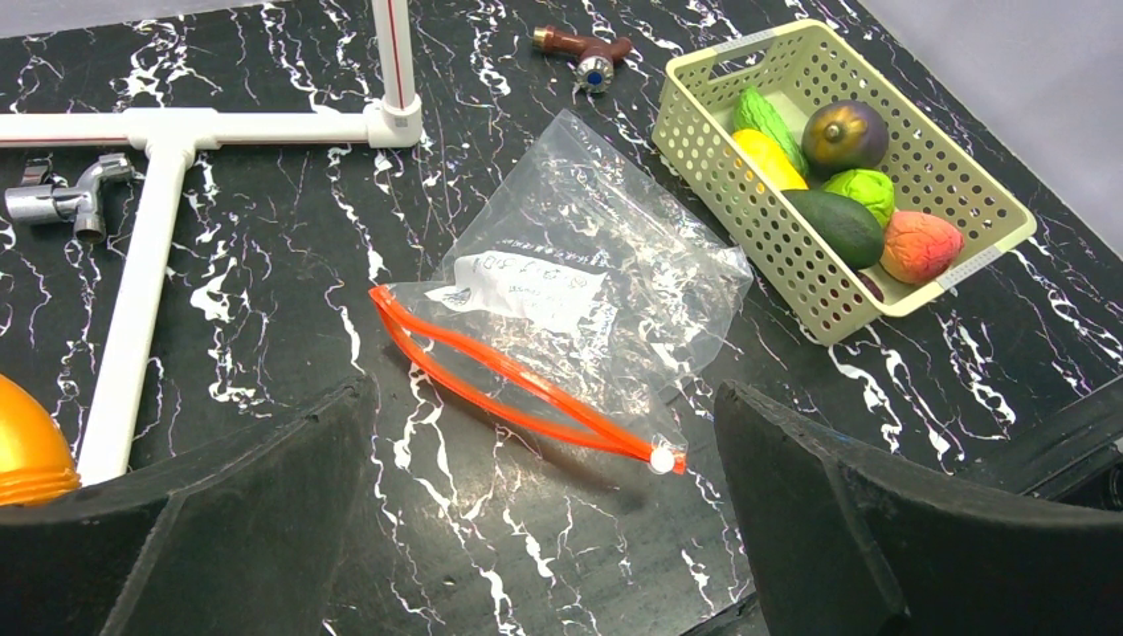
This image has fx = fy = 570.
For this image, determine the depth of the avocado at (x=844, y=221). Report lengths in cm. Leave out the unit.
44.8
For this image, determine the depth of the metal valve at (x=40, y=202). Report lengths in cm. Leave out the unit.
43.0
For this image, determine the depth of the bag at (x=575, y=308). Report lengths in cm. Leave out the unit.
36.4
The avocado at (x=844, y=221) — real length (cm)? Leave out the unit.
7.4
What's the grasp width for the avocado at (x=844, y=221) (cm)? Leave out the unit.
4.1
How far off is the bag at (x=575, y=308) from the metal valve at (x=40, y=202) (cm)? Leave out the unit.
41.8
